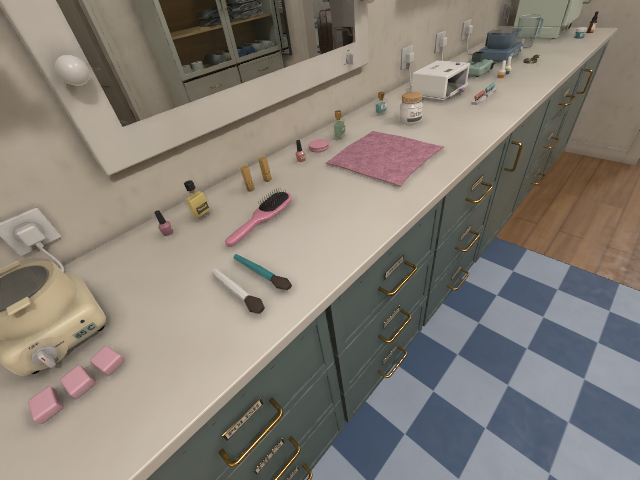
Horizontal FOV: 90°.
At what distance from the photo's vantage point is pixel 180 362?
544 millimetres

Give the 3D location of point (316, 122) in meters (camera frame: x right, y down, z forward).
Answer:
(-0.013, -0.440, 1.208)

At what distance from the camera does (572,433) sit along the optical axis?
3.570 ft

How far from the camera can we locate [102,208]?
0.80 metres

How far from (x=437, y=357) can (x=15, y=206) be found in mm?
1423

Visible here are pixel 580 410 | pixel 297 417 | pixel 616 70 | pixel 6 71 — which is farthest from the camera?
pixel 616 70

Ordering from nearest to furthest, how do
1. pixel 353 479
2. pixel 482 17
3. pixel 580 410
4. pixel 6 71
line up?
pixel 6 71 < pixel 353 479 < pixel 580 410 < pixel 482 17

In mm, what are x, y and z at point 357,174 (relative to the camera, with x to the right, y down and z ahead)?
(110, -191, 943)

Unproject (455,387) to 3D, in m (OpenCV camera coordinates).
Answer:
(0.523, 0.569, 1.244)

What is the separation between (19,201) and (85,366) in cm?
39.2

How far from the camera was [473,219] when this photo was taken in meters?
1.25

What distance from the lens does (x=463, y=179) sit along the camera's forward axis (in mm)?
965

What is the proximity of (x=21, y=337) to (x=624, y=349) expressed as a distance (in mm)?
1876

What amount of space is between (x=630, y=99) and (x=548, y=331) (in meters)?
1.77

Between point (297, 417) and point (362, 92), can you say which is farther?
point (362, 92)

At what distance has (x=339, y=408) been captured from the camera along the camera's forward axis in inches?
37.82

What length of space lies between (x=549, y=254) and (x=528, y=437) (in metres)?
0.98

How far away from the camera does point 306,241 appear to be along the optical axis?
743 millimetres

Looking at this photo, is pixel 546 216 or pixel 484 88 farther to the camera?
pixel 546 216

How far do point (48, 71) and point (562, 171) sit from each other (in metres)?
2.76

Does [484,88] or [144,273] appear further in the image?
[484,88]

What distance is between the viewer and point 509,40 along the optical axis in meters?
1.54

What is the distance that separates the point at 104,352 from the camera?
0.55 m
